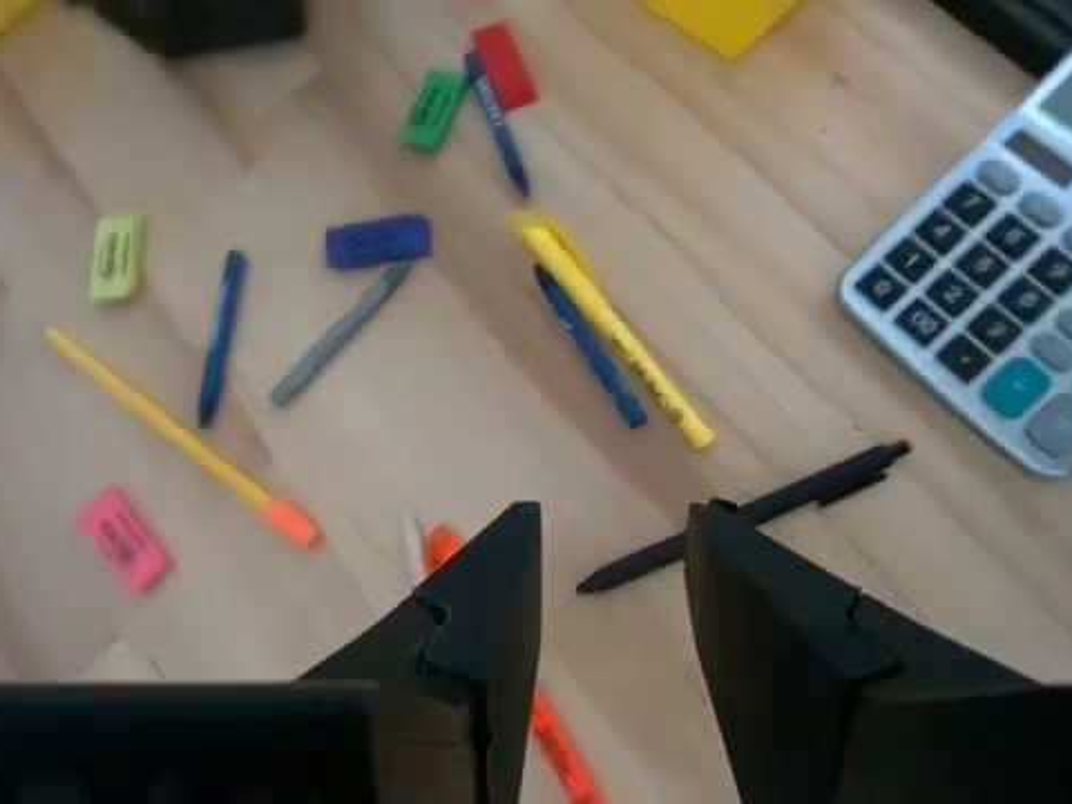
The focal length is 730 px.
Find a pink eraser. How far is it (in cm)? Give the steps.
Location: (128, 543)
Opposite edges: (104, 557), (146, 524)
Apparent size = sqrt((146 - 104)^2 + (557 - 524)^2) = 53 px
True size: about 2.2 cm
Depth = focal length * true size / apparent size = 730 * 2.2 / 53 = 30.3 cm
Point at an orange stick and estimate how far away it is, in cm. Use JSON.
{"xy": [566, 751], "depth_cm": 27.3}
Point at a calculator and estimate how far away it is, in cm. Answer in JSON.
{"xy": [1066, 275], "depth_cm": 29.0}
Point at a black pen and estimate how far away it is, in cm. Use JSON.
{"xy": [858, 472], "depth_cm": 29.1}
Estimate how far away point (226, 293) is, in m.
0.343
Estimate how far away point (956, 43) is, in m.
0.352
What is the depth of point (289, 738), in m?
0.035
